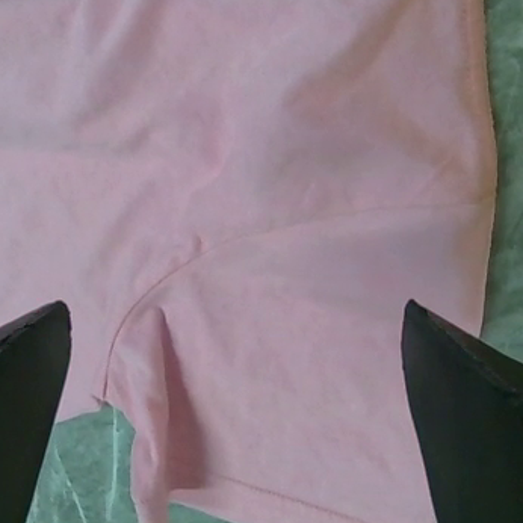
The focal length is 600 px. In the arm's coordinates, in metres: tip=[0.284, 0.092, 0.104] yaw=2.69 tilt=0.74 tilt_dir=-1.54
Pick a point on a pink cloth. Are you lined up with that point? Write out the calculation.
Pink cloth: at (186, 112)
Going straight down, the gripper lands at: (337, 242)
Error right in the picture ≈ -0.064 m
Error up in the picture ≈ 0.050 m
Picture right, in the arm's axes = (cos(yaw), sin(yaw)) = (cos(2.69), sin(2.69)) = (-0.900, 0.436)
Picture up, in the arm's axes = (-sin(yaw), cos(yaw)) = (-0.436, -0.900)
Move = error right · picture right + error up · picture up = -0.064 · (-0.900, 0.436) + 0.050 · (-0.436, -0.900) = (0.036, -0.073) m
New position = tip + move = (0.284, 0.092) + (0.036, -0.073) = (0.320, 0.019) m
Distance to move = √(0.036² + (-0.073)²) = 0.081 m
Lined up (within 0.02 m)? 0.081 ≥ 0.02, so no
